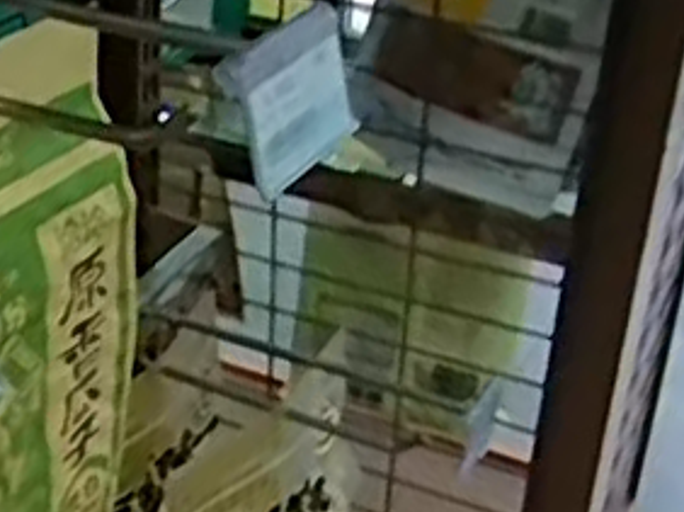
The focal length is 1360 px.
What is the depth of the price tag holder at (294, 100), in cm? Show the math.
Opposite edges: (323, 2), (267, 200)
True span ≈ 5.0 cm
Span in the image = sqrt((323 - 267)^2 + (200 - 2)^2) = 206 px
Distance = focal length * true span / span in the image = 1360 * 5.0 / 206 = 33.0 cm
